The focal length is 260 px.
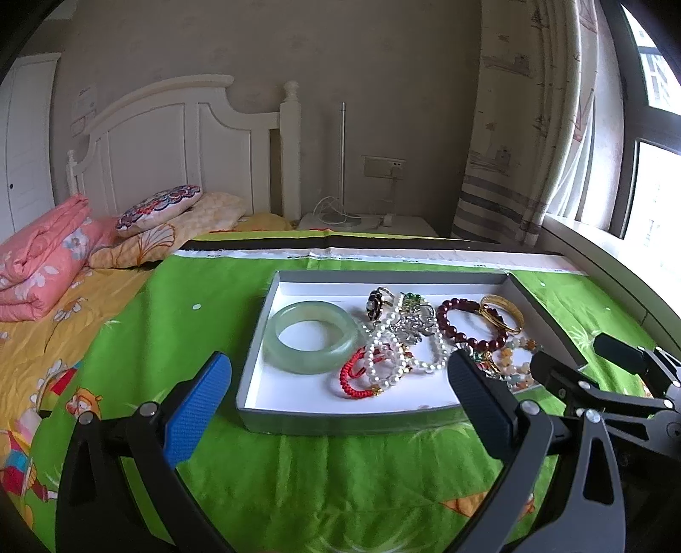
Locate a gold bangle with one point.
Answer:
(502, 313)

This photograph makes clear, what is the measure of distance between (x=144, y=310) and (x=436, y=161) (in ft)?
3.58

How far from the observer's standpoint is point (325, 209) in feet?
3.37

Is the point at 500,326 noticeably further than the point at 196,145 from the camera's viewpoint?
No

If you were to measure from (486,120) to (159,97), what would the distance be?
1.33 meters

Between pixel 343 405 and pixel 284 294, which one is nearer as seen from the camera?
pixel 343 405

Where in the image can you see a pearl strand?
(392, 353)

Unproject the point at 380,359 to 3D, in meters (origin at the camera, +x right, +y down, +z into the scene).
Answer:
(0.033, 0.063, 0.201)

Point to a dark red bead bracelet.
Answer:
(464, 323)

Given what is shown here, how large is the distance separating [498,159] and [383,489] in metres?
0.88

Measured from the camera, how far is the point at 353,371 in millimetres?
192

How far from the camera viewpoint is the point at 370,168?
98.7 cm

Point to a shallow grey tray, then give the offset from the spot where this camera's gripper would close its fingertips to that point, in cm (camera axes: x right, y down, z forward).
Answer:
(349, 421), offset (0.6, 4.9, 0.9)

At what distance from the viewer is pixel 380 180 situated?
101.2cm

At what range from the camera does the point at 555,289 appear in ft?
1.04

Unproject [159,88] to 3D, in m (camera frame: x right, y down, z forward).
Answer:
(-0.802, -0.855, 0.718)

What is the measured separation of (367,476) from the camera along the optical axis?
0.13 m

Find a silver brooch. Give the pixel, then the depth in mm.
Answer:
(411,326), 233 mm

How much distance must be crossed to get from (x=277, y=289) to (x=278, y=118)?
0.88 meters

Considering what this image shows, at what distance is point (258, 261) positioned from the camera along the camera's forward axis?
361 mm

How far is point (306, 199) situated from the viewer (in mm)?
1041

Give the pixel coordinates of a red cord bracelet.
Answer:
(358, 379)
